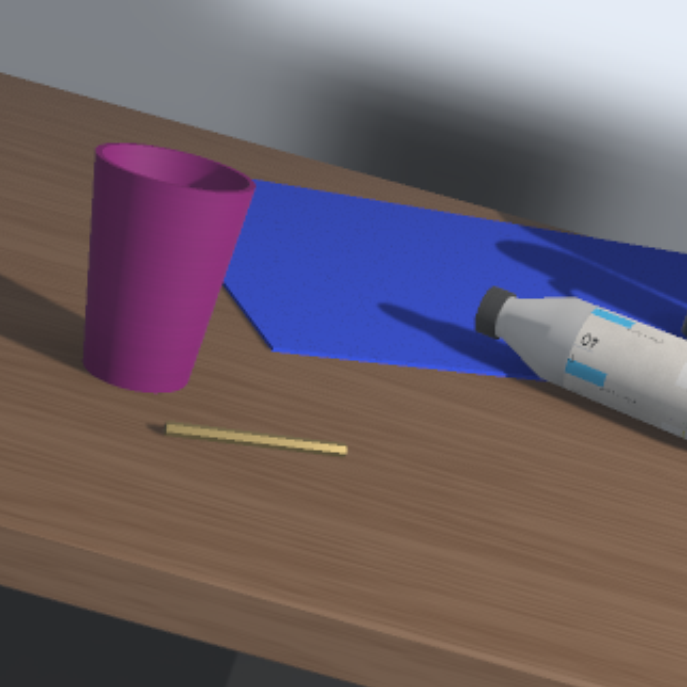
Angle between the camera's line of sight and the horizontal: 18°
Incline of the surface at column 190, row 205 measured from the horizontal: 84°
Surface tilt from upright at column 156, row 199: 6°
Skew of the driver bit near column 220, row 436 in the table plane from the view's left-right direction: 15°
